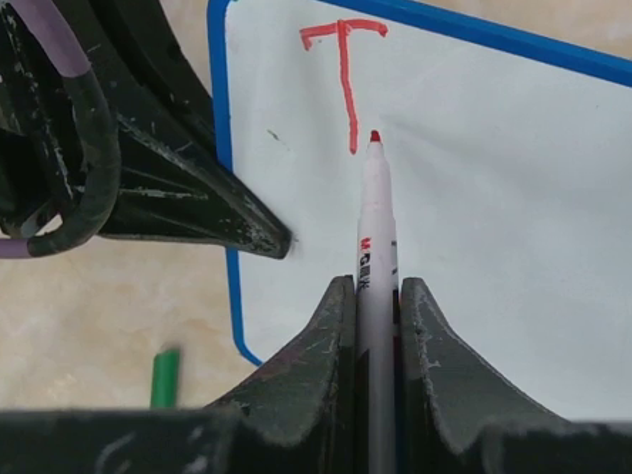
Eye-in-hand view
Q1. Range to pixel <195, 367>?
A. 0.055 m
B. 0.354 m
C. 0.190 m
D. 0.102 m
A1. B

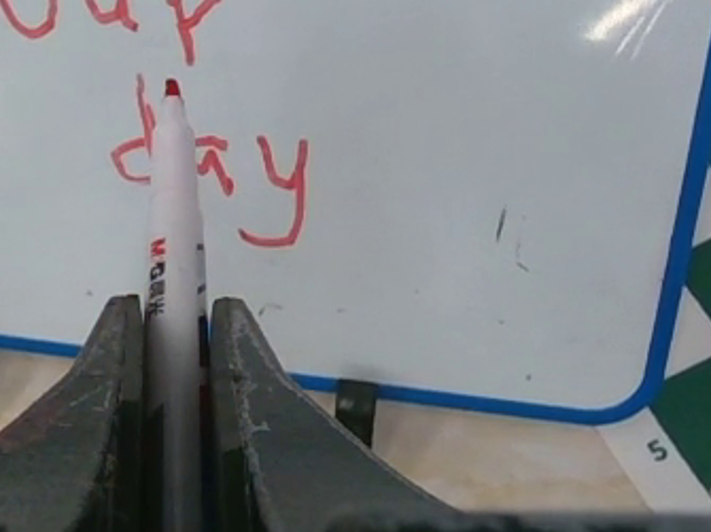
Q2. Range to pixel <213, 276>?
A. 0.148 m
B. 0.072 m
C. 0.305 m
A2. C

